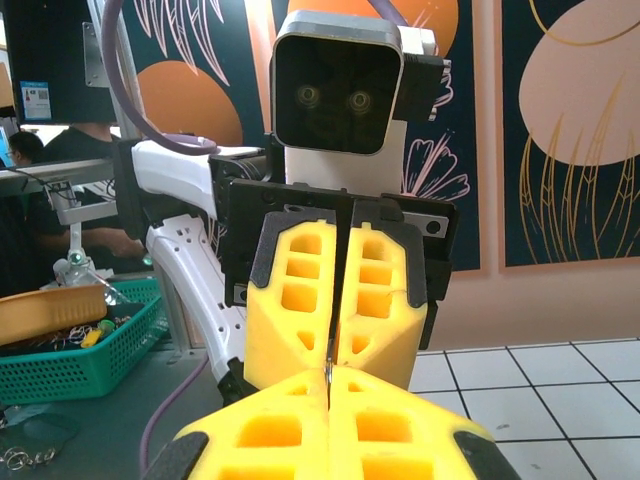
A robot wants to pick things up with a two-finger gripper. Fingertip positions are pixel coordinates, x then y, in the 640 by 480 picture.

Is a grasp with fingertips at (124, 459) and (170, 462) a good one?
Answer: Yes

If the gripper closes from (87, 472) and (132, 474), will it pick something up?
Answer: No

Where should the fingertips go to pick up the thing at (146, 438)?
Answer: [[128, 454], [178, 446]]

